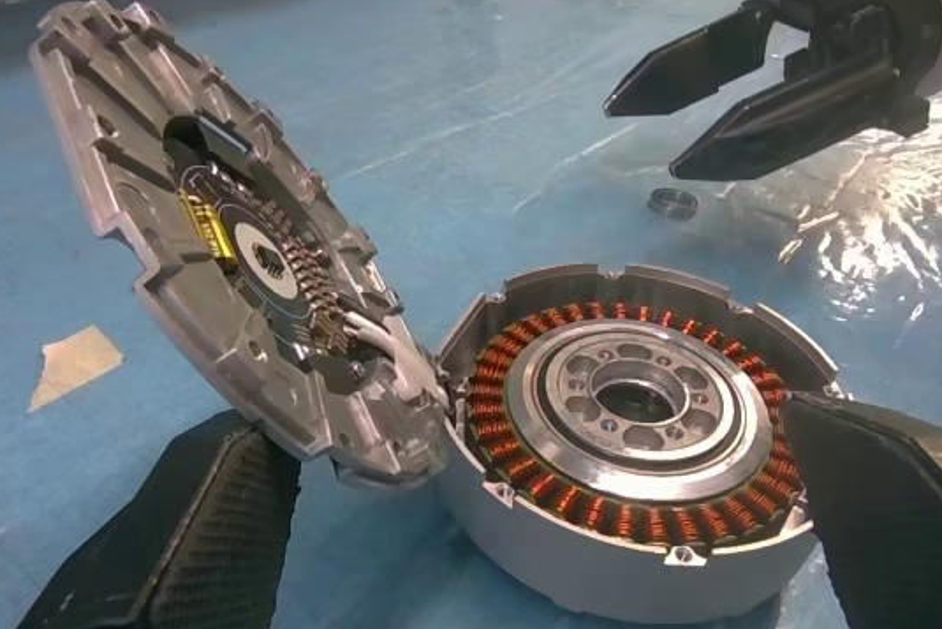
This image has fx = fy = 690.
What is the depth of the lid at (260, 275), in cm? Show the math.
Actual span ~ 8.9 cm
Edges: (53, 10), (421, 482)
Span in pixels = sqrt((421 - 53)**2 + (482 - 10)**2) = 599 px
Depth = focal length * actual span / span in pixels = 690 * 8.9 / 599 = 10.3 cm
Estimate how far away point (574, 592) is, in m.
0.136
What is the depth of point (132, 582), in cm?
6.1
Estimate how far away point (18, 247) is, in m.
0.260
